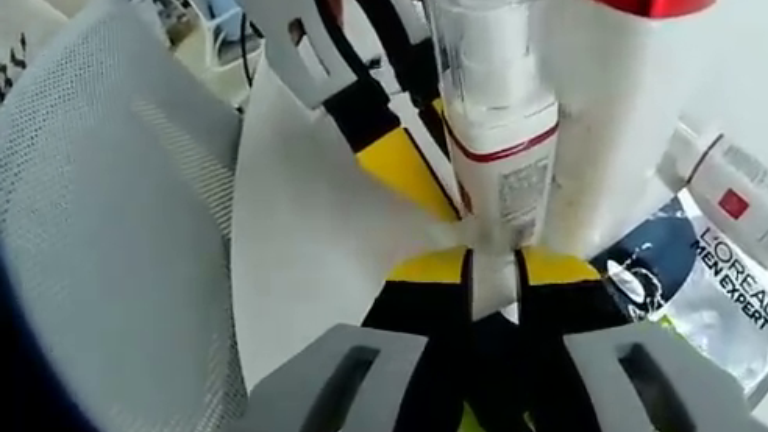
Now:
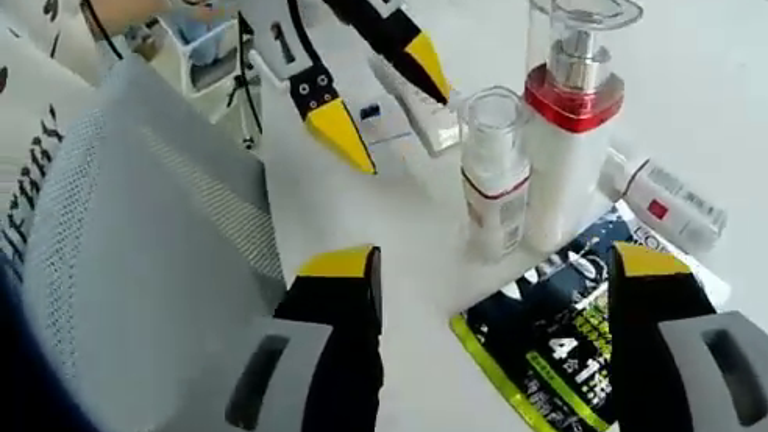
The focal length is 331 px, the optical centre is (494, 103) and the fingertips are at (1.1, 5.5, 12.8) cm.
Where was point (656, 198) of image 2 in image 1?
[732, 188]
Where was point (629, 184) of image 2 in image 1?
[696, 168]
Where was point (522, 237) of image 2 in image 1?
[539, 238]
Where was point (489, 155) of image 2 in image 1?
[482, 70]
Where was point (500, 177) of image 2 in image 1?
[502, 115]
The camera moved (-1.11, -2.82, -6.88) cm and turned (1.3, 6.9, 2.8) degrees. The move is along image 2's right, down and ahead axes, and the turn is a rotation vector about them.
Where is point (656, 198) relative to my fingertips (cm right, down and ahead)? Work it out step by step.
Match in image 1: (732, 188)
Lens distortion: too large to triangulate
Depth ≈ 21.1 cm
Right of the camera ≈ 11.6 cm
Down from the camera ≈ 6.8 cm
Offset = (right, down, depth) − fingertips = (11.6, 6.8, 21.1) − (1.1, 5.5, 12.8) = (10.5, 1.3, 8.3) cm
Between the fingers? no
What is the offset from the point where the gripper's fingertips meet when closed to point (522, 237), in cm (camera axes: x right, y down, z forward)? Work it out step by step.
Match in image 1: (539, 238)
Lens distortion: too large to triangulate
Depth ≈ 21.1 cm
Right of the camera ≈ 1.9 cm
Down from the camera ≈ 9.1 cm
Offset = (right, down, depth) − fingertips = (1.9, 9.1, 21.1) − (1.1, 5.5, 12.8) = (0.8, 3.6, 8.3) cm
Between the fingers? no
